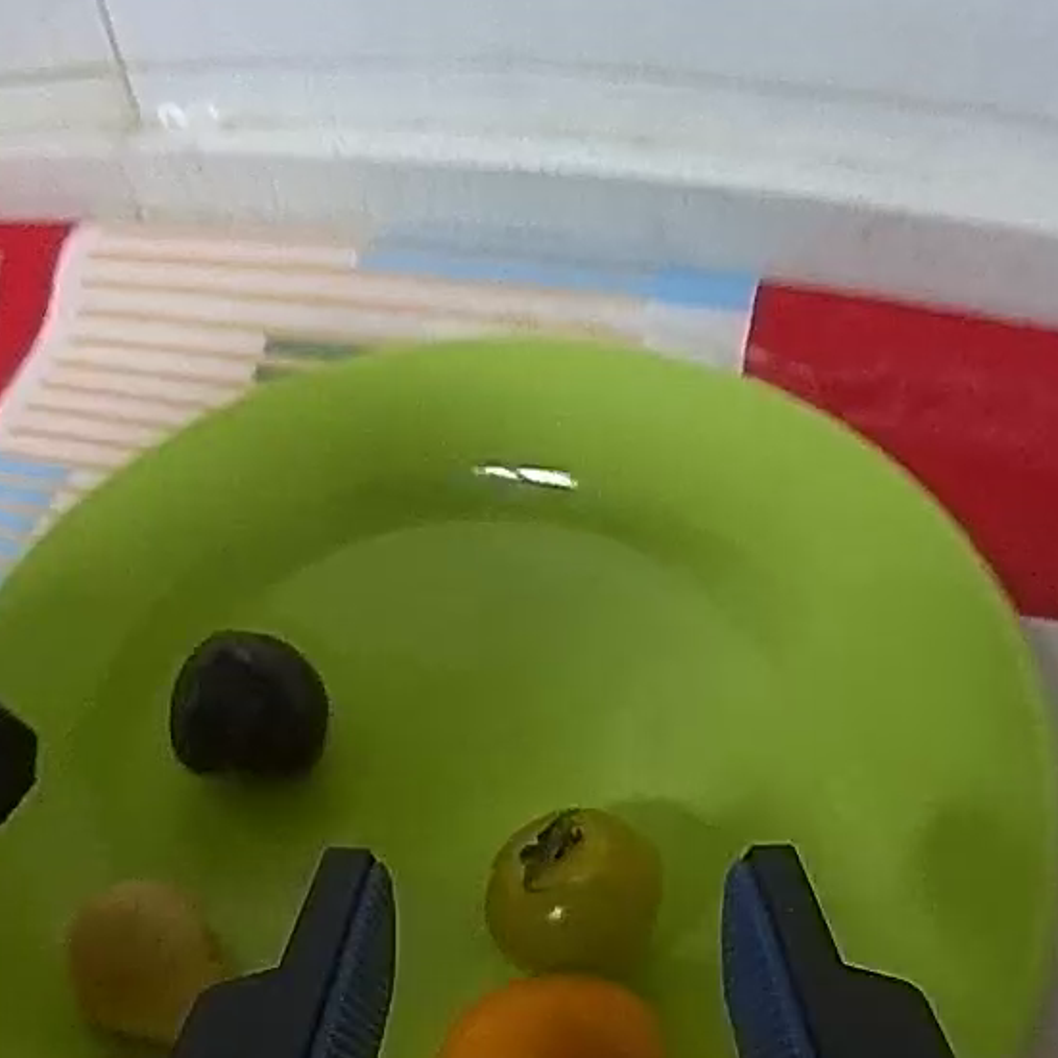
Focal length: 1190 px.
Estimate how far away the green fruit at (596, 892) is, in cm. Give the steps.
Real span ~ 2.7 cm
Endpoints: (486, 887), (661, 896)
Span in pixels = sqrt((661 - 486)**2 + (896 - 887)**2) = 175 px
Depth = focal length * real span / span in pixels = 1190 * 2.7 / 175 = 18.4 cm
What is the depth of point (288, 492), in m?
0.26
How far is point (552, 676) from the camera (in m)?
0.23
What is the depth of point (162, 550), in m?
0.25
